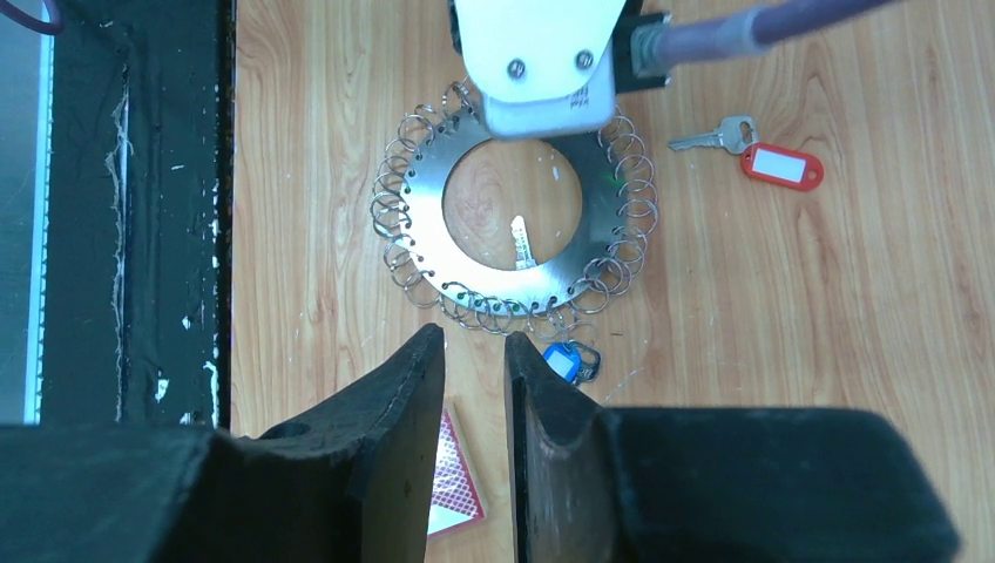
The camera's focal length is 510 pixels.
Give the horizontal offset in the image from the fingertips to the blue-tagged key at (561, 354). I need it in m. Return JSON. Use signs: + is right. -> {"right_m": 0.046}
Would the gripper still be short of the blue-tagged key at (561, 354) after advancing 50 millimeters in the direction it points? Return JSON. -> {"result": true}
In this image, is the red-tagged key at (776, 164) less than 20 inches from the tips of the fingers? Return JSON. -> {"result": true}
